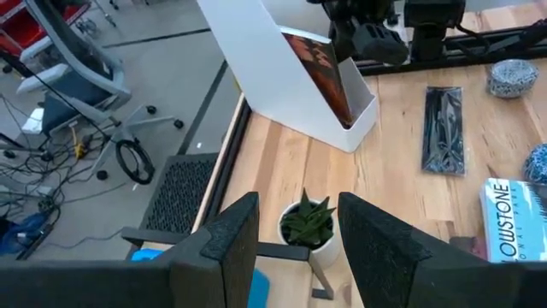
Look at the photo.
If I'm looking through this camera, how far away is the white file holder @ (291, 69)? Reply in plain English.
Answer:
Roughly 16.1 inches from the viewpoint.
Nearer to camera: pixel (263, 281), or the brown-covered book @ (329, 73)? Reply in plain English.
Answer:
Pixel (263, 281) is closer to the camera.
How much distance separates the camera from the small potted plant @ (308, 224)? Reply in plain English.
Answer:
Roughly 13.4 inches from the viewpoint.
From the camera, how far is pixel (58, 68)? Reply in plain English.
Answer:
It's about 50.5 inches away.
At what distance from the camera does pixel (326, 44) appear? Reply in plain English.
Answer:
Roughly 13.5 inches.
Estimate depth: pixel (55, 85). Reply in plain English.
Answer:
Its depth is about 53.9 inches.
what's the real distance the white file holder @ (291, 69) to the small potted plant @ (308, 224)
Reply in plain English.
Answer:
8.8 inches
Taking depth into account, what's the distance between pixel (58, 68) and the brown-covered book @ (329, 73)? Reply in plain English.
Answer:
Close to 57.0 inches.
